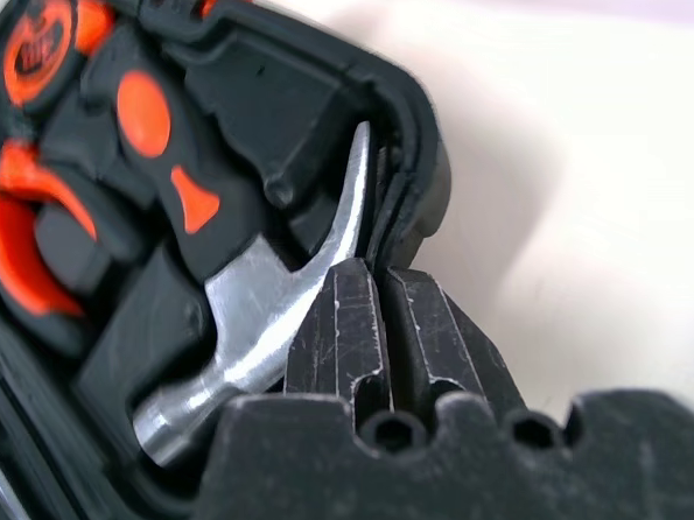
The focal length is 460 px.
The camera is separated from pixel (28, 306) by 5.5 inches.
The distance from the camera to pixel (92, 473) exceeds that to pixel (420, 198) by 0.8 inches.
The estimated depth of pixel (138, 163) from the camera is 5.4 inches.
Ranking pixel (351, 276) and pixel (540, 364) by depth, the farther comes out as pixel (540, 364).
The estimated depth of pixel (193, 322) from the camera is 4.6 inches.
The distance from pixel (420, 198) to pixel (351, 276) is 0.9 inches.
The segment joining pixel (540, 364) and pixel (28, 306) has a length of 5.9 inches.
